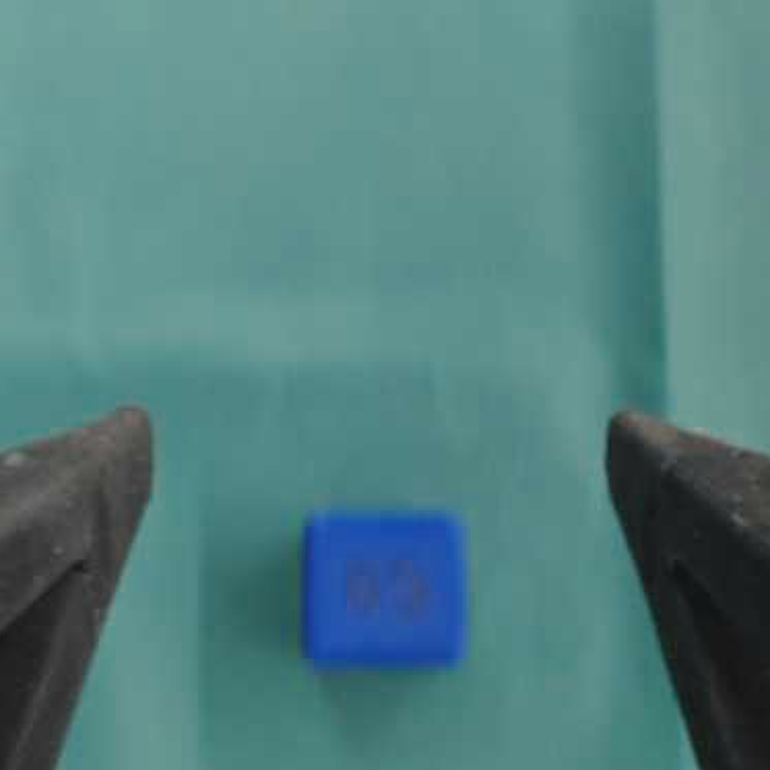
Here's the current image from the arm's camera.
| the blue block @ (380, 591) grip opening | 4.0 cm |
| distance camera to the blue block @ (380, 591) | 32.0 cm |
